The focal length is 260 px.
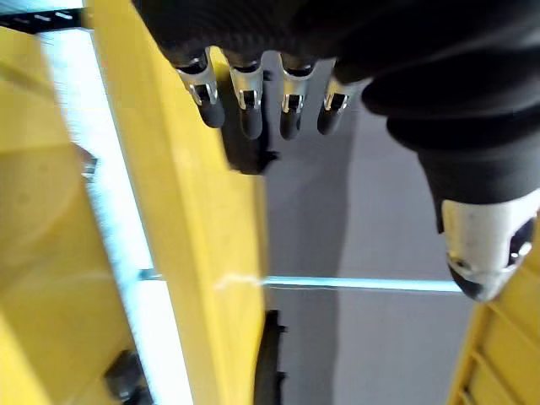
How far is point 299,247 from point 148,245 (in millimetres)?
840

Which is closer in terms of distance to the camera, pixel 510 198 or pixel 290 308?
pixel 510 198

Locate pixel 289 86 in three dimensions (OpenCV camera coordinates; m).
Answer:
(0.008, -0.076, 0.154)

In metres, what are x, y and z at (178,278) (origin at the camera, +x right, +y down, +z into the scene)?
(-0.086, 0.054, 0.235)

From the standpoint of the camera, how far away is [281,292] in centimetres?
112.4

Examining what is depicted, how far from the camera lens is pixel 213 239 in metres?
0.27

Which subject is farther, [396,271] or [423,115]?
[396,271]

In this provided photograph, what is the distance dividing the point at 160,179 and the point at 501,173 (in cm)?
20.3

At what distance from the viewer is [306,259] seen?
41.02 inches

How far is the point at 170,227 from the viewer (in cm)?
21.8

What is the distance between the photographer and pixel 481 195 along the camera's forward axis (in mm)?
79

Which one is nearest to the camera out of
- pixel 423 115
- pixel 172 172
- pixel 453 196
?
pixel 423 115

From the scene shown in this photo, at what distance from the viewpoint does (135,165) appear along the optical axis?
20.8cm

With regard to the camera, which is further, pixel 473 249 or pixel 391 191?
pixel 391 191

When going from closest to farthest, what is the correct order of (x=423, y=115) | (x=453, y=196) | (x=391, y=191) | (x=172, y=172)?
(x=423, y=115), (x=453, y=196), (x=172, y=172), (x=391, y=191)

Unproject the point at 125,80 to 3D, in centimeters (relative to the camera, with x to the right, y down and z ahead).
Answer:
(-10.0, -9.1, 17.7)

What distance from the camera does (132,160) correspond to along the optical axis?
0.21 meters

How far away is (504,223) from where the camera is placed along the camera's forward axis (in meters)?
0.09

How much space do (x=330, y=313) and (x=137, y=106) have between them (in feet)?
3.56

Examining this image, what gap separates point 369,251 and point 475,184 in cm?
95.4

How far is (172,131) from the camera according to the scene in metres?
0.20

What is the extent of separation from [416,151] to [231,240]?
0.29 meters

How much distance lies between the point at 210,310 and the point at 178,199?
0.12 metres
